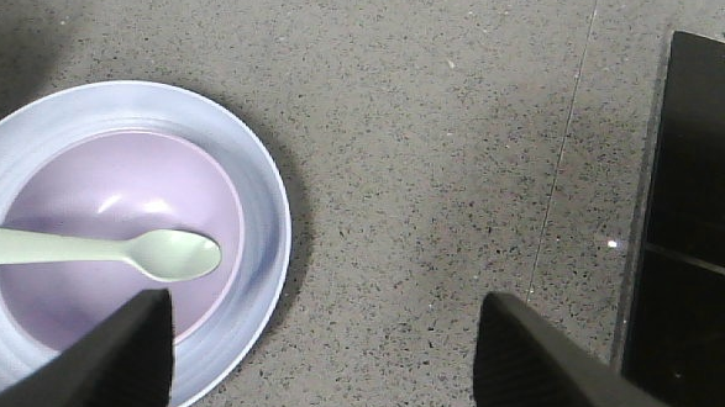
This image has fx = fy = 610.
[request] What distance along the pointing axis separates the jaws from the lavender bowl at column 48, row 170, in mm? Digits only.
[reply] 235
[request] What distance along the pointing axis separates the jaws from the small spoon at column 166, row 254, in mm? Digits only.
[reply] 225
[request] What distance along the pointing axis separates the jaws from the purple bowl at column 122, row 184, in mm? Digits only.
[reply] 258
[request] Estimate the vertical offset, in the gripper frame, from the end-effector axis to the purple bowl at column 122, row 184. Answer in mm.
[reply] 67 down
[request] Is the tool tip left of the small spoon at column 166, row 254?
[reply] No
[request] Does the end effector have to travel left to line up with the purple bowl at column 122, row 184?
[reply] Yes
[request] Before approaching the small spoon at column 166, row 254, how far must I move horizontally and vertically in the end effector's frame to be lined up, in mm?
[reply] 95 to the left / 100 down
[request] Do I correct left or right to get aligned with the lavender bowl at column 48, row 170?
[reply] left
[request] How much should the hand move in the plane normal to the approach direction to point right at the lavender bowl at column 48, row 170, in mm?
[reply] 160 to the left / 50 down
